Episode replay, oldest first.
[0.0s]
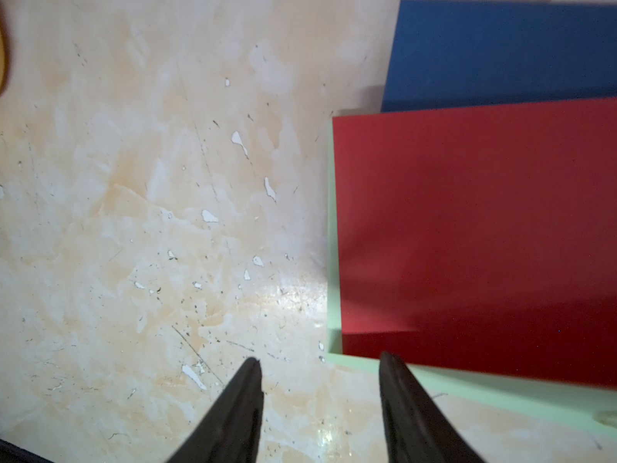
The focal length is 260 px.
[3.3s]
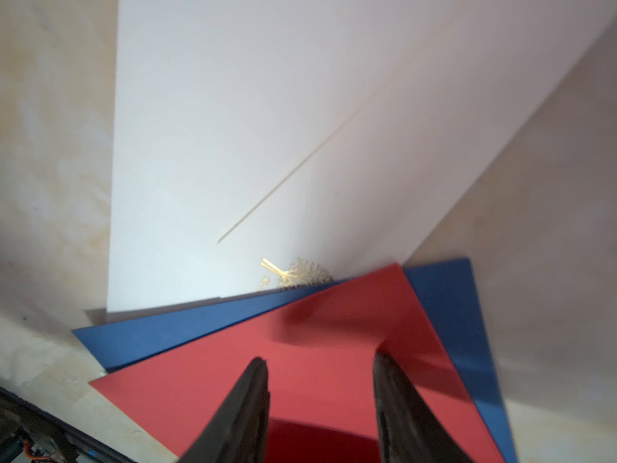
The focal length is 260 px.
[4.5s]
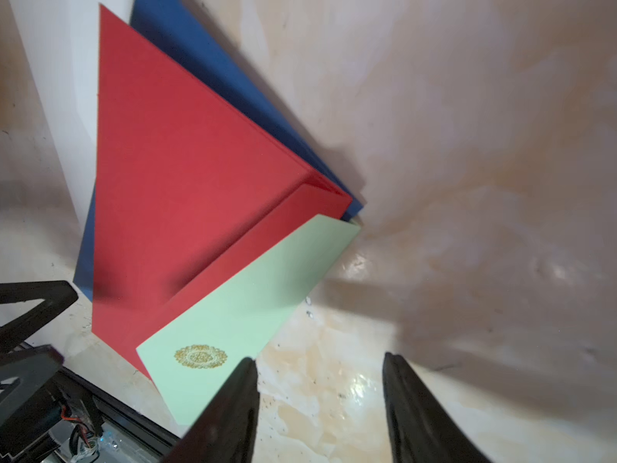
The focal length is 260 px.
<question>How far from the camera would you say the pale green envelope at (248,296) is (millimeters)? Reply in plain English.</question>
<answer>The image puts the pale green envelope at (248,296) at a depth of 120 millimetres.</answer>
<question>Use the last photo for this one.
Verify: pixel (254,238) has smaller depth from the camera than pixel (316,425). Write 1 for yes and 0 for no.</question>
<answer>1</answer>
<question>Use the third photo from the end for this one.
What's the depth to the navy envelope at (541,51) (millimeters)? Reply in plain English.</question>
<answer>The range from the camera to the navy envelope at (541,51) is 74 millimetres.</answer>
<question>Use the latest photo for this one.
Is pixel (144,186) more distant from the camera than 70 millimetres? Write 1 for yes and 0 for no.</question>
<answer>1</answer>
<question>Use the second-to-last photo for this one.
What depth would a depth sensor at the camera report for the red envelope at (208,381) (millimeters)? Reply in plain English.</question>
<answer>The camera sees the red envelope at (208,381) at a depth of 153 millimetres.</answer>
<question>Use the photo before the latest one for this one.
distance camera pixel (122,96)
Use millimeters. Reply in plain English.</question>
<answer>Relative to the camera, pixel (122,96) sits at a depth of 95 millimetres.</answer>
